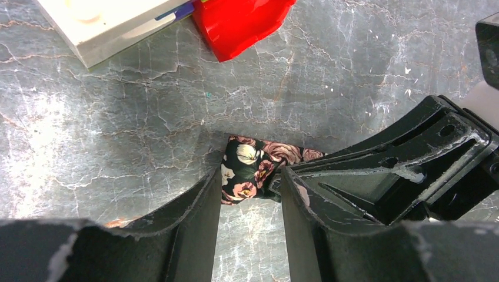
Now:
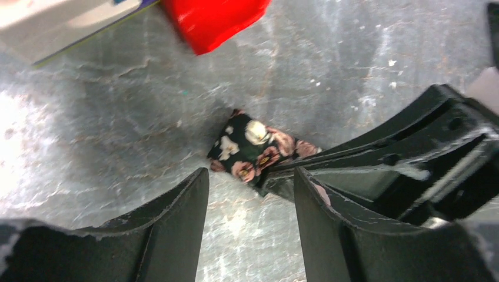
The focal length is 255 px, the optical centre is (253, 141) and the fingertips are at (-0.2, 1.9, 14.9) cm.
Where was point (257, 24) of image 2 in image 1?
[275, 35]
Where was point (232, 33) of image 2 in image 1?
[251, 43]
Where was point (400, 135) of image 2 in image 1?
[398, 140]
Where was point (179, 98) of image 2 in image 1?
[202, 99]
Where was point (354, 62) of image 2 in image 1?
[368, 70]
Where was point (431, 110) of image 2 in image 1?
[426, 117]
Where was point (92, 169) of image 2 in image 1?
[127, 158]
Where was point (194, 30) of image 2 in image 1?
[218, 40]
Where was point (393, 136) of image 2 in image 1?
[392, 141]
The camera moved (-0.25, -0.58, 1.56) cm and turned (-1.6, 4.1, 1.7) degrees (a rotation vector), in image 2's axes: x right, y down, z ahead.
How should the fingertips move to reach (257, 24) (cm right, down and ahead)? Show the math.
Same point in image 1: (275, 35)
Lens distortion: small
Corrected for the turn = (275, 35) rotated by (1.6, -4.1, -1.7) degrees = (254, 27)
Parallax in x = 254 − 257 = -3 px, too small to triangulate
Depth ≈ 17.1 cm
Right of the camera = (x − centre x) × depth ÷ focal length = (257 − 253) × 17.1 ÷ 255 = 0.3 cm
Down from the camera = (y − centre y) × depth ÷ focal length = (24 − 141) × 17.1 ÷ 255 = -7.8 cm
Offset = (right, down, depth) − fingertips = (0.3, -7.8, 17.1) − (-0.2, 1.9, 14.9) = (0.5, -9.7, 2.2) cm
Between the fingers? no
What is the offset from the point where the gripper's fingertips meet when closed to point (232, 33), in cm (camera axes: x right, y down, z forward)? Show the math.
Same point in image 1: (251, 43)
Lens distortion: small
Corrected for the turn = (251, 43) rotated by (1.6, -4.1, -1.7) degrees = (230, 35)
Parallax in x = 230 − 232 = -2 px, too small to triangulate
Depth ≈ 13.4 cm
Right of the camera = (x − centre x) × depth ÷ focal length = (232 − 253) × 13.4 ÷ 255 = -1.1 cm
Down from the camera = (y − centre y) × depth ÷ focal length = (33 − 141) × 13.4 ÷ 255 = -5.7 cm
Offset = (right, down, depth) − fingertips = (-1.1, -5.7, 13.4) − (-0.2, 1.9, 14.9) = (-0.9, -7.6, -1.5) cm
Between the fingers? no
